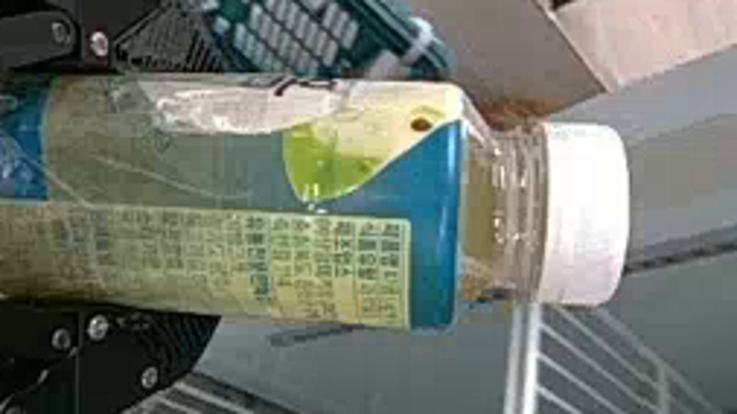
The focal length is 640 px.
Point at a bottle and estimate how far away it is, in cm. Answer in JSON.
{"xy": [275, 196], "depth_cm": 12.5}
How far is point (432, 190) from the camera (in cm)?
12.4
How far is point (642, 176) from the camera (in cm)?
29.8
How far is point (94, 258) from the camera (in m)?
0.13
